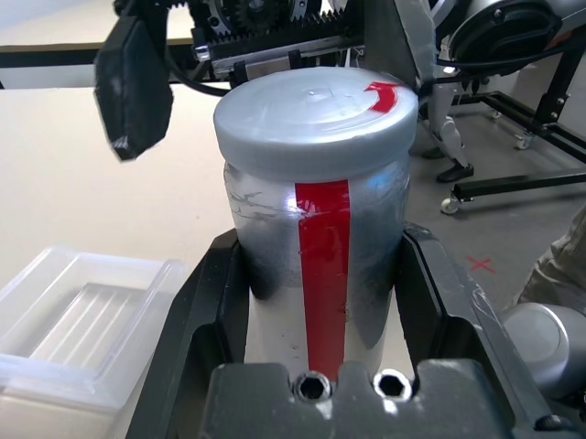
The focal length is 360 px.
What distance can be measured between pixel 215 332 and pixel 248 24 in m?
0.126

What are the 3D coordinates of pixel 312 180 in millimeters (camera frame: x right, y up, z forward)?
(4, 8, 78)

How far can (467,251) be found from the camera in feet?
3.973

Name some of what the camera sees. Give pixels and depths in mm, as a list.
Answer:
- bottle (317,230): 85 mm
- box (82,320): 260 mm

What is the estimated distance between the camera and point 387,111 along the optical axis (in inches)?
3.24

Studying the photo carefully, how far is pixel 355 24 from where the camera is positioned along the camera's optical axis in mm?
141

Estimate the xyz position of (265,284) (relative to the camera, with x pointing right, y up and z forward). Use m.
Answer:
(-0.009, -0.019, 0.104)

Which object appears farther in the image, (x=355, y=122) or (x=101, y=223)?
(x=101, y=223)

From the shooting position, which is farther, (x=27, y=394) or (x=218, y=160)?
(x=218, y=160)

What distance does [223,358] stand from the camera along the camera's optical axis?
8.4 cm

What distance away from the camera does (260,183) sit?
0.270 feet

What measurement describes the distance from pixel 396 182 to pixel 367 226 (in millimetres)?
13

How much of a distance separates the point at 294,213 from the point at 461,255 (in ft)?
4.097

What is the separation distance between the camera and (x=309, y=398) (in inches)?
2.53

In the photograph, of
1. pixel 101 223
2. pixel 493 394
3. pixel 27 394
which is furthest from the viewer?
pixel 101 223

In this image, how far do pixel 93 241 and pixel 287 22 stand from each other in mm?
273

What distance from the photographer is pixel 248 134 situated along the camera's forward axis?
0.077m

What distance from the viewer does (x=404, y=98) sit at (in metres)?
0.087
